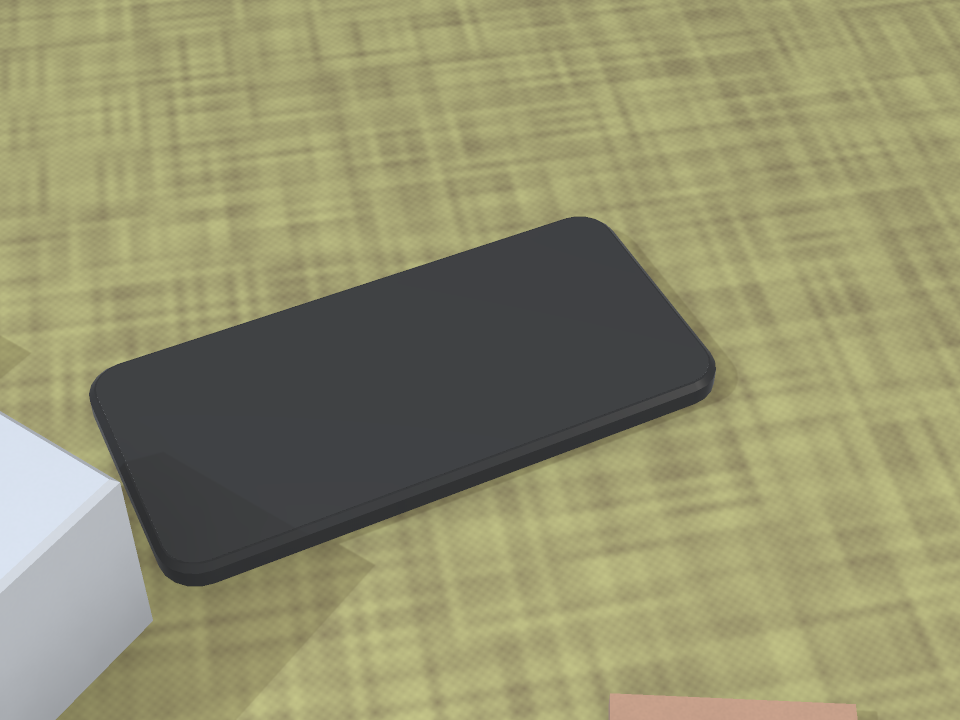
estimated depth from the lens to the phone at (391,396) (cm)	42.0
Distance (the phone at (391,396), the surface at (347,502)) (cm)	3.5
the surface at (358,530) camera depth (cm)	40.2
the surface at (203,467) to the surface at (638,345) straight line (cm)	11.6
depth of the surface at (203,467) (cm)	40.4
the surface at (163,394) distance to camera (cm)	42.1
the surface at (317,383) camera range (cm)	42.3
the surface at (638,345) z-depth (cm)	43.3
